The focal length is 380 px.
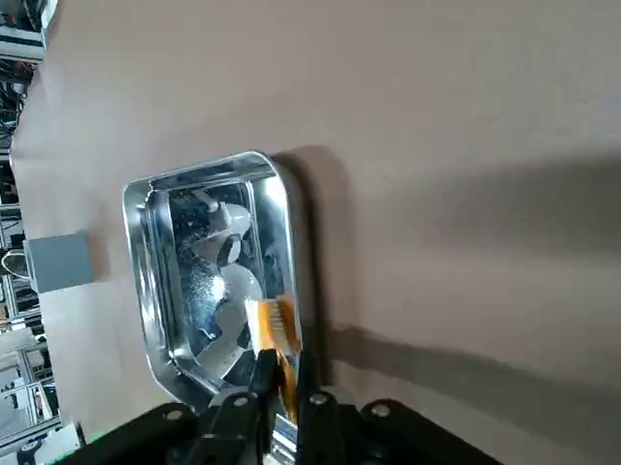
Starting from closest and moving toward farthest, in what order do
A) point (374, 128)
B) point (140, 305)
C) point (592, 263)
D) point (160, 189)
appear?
point (592, 263), point (374, 128), point (160, 189), point (140, 305)

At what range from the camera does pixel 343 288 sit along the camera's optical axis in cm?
19.1

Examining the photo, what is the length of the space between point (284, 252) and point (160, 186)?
178 mm

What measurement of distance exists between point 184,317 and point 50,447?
1.077 metres

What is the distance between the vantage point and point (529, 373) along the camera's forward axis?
12.8 cm

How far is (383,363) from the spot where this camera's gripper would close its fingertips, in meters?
0.048

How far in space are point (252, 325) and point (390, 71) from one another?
0.148 m

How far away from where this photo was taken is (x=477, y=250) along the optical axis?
13.6 cm

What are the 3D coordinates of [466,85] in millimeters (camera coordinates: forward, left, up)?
(130, -54, 52)

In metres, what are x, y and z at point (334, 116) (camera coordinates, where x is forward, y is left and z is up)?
(0.179, -0.011, 0.056)

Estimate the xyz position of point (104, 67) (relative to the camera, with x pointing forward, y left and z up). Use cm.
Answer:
(43.7, 24.4, 19.6)

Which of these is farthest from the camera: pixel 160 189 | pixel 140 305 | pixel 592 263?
pixel 140 305

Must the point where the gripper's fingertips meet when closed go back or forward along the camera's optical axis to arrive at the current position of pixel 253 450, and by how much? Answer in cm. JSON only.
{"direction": "back", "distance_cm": 5.5}

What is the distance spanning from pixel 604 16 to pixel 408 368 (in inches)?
5.52

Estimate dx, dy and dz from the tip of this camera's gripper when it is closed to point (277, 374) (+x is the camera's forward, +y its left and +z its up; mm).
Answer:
(-18, 4, 3)

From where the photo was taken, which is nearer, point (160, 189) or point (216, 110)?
point (216, 110)

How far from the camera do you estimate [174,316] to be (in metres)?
0.380

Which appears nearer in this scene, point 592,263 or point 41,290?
point 592,263

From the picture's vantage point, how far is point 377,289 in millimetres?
174

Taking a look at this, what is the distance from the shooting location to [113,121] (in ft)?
1.450

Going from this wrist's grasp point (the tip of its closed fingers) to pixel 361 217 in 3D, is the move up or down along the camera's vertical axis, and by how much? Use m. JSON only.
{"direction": "up", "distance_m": 0.062}

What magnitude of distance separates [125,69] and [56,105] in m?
0.409

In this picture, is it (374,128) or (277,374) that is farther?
(374,128)

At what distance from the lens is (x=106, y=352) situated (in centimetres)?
67.3

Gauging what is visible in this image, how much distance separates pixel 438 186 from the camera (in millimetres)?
144

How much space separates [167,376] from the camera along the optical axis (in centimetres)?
37.4

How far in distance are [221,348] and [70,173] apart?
0.561 m
